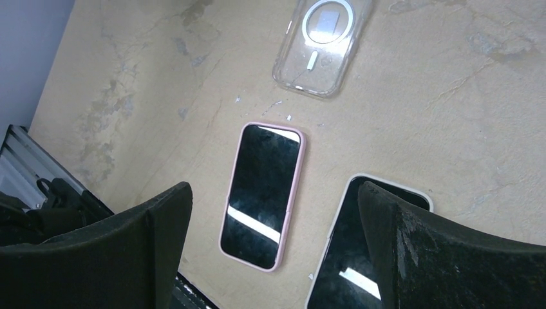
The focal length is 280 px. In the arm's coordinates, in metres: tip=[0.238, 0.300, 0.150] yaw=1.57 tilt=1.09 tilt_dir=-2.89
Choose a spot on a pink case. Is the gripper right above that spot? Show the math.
Pink case: pixel (296, 131)
Where the gripper would land: (338, 191)
Error right in the picture ≈ -0.037 m
Error up in the picture ≈ 0.060 m
Picture right, in the arm's axes = (cos(yaw), sin(yaw)) = (cos(1.57), sin(1.57)) = (0.001, 1.000)
Picture up, in the arm's axes = (-sin(yaw), cos(yaw)) = (-1.000, 0.001)
Move = error right · picture right + error up · picture up = -0.037 · (0.001, 1.000) + 0.060 · (-1.000, 0.001) = (-0.060, -0.037) m
New position = tip + move = (0.238, 0.300) + (-0.060, -0.037) = (0.178, 0.263) m
Length of the move = √((-0.060)² + (-0.037)²) = 0.070 m
Lined up (within 0.02 m)? 0.070 ≥ 0.02, so no
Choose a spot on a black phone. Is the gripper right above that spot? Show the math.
Black phone: pixel (344, 288)
Where the gripper would land: (338, 191)
Error right in the picture ≈ 0.004 m
Error up in the picture ≈ -0.090 m
Picture right, in the arm's axes = (cos(yaw), sin(yaw)) = (cos(1.57), sin(1.57)) = (0.001, 1.000)
Picture up, in the arm's axes = (-sin(yaw), cos(yaw)) = (-1.000, 0.001)
Move = error right · picture right + error up · picture up = 0.004 · (0.001, 1.000) + (-0.090) · (-1.000, 0.001) = (0.090, 0.004) m
New position = tip + move = (0.238, 0.300) + (0.090, 0.004) = (0.328, 0.304) m
Length of the move = √(0.090² + 0.004²) = 0.090 m
Lined up (within 0.02 m)? 0.090 ≥ 0.02, so no
